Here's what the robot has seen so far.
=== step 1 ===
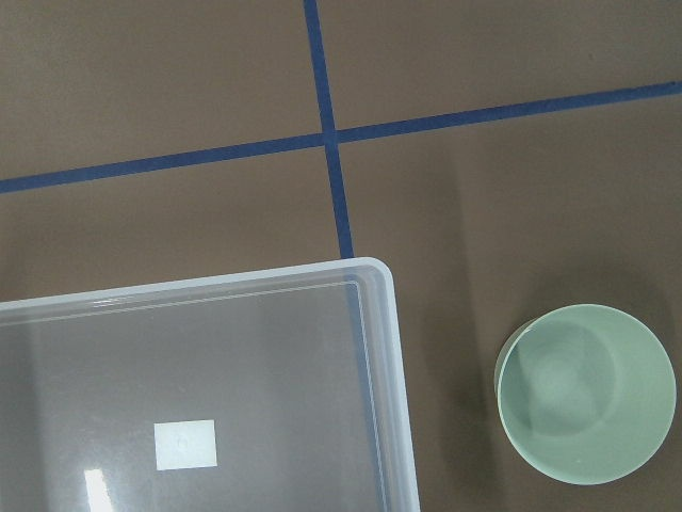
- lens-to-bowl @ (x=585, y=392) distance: 36.5cm.
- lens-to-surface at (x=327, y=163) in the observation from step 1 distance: 37.0cm.
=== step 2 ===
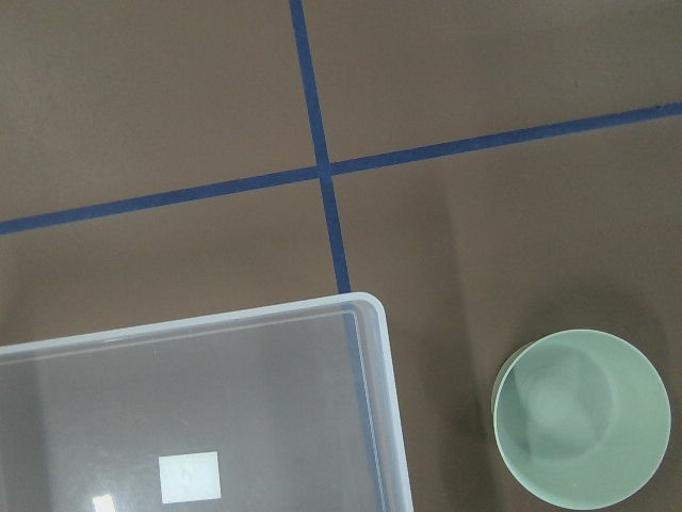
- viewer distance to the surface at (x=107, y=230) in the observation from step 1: 37.0cm.
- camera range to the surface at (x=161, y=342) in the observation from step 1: 36.7cm.
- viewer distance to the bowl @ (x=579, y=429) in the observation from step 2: 37.2cm.
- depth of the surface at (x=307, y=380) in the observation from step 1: 36.7cm.
